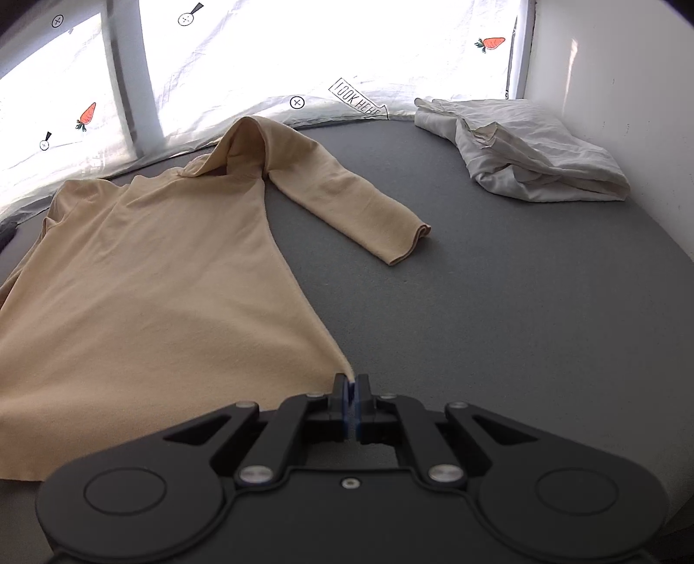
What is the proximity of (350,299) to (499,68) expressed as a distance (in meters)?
0.677

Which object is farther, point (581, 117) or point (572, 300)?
point (581, 117)

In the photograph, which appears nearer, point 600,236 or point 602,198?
point 600,236

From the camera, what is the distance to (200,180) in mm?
325

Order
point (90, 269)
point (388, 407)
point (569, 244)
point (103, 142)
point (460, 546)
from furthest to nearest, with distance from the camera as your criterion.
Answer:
point (103, 142), point (569, 244), point (90, 269), point (388, 407), point (460, 546)

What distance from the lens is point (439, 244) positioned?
302 mm

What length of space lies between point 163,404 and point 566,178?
533 mm

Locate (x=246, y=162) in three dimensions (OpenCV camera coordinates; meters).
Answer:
(-0.135, -0.174, 0.363)

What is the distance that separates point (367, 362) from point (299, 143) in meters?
0.320

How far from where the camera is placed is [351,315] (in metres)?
0.243

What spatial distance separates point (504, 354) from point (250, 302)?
0.594 feet

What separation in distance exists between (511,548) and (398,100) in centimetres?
71.9

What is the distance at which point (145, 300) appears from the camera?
204 millimetres

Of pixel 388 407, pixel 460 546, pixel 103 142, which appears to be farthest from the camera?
pixel 103 142

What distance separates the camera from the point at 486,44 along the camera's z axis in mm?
483

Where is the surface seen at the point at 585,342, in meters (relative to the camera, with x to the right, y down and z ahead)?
(0.194, 0.035, 0.218)

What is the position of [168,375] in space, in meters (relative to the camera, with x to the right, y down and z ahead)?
(-0.107, 0.043, 0.161)

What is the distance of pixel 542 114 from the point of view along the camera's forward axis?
48.0 centimetres

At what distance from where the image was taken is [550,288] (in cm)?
26.1

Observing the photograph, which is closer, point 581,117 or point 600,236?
point 600,236

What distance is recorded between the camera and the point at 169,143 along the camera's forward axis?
505mm

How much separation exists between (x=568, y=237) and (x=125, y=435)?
446mm

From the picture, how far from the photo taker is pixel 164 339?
7.09 inches
